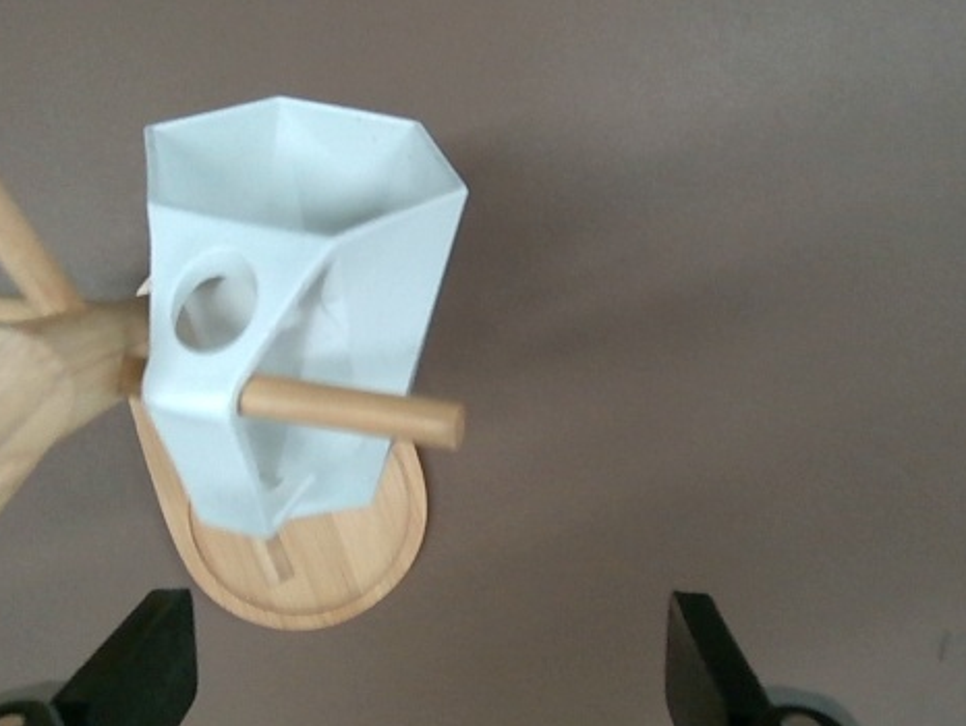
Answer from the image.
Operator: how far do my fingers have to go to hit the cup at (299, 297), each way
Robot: Left: 1.2 in, then up: 2.7 in, then forward: 0.7 in.
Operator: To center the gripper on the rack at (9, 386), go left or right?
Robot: Left.
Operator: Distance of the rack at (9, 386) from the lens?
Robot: 5.7 in.
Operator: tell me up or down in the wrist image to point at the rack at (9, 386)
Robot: Up.
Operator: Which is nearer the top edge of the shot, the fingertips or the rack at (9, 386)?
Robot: The rack at (9, 386).
